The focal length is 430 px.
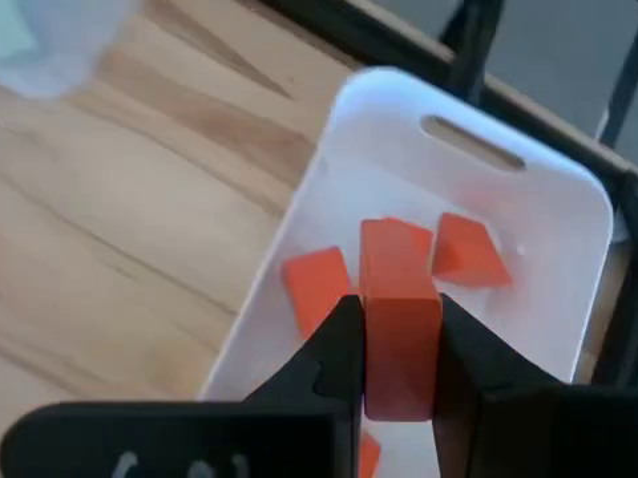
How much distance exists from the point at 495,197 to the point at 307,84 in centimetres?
13.6

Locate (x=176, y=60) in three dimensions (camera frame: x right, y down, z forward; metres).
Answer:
(-0.087, -0.109, 0.268)

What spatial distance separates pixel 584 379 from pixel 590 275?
10.5cm

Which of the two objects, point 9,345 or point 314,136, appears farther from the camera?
point 314,136

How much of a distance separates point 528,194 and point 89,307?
241mm

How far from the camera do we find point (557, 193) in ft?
0.70

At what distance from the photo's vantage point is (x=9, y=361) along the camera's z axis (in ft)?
0.73

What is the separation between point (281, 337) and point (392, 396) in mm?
166

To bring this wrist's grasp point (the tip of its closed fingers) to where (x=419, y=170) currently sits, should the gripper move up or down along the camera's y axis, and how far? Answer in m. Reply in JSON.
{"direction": "up", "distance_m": 0.060}

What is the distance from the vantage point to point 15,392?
221mm

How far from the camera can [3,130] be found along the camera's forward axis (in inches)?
9.73

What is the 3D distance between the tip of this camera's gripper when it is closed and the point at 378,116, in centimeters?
14.0

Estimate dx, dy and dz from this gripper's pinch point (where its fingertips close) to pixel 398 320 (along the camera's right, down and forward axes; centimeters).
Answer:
(-0.1, -0.4, -2.7)

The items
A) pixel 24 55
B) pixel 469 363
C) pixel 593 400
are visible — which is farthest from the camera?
pixel 24 55

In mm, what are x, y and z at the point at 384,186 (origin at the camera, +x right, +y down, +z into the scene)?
(41, -32, 263)

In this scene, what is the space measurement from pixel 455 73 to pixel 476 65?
1.3 cm

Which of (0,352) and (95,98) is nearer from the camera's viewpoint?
(0,352)

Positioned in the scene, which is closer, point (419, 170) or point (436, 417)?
point (436, 417)

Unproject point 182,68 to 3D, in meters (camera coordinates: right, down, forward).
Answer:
(-0.082, -0.104, 0.267)

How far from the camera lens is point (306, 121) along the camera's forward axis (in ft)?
0.90

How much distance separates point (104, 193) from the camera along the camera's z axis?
0.812 feet

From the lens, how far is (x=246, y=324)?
9.52 inches

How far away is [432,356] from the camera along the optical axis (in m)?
0.08

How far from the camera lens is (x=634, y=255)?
0.899 feet

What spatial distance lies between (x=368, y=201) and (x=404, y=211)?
0.02 meters

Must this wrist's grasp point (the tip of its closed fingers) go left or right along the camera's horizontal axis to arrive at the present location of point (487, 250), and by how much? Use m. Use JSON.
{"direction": "right", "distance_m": 0.082}

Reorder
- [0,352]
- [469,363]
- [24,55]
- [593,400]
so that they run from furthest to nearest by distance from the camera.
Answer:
[24,55] → [0,352] → [469,363] → [593,400]
